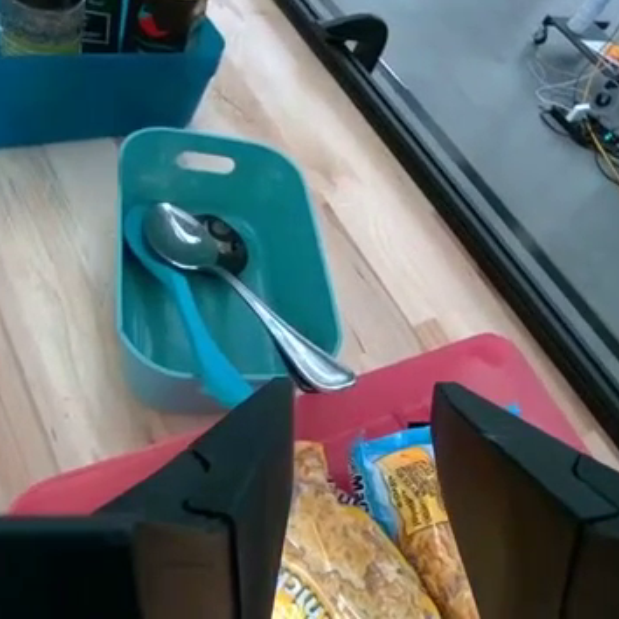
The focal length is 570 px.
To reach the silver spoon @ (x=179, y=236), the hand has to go left.
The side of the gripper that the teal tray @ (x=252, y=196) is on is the left.
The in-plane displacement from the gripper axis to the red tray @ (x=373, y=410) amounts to 1.9 centimetres to the right and 9.0 centimetres down.
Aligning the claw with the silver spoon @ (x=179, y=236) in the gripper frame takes 8.8 centimetres to the left and 2.2 centimetres down.
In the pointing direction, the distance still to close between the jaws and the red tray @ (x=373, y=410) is 14.9 centimetres.
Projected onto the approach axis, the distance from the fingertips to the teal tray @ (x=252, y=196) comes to 26.3 centimetres.
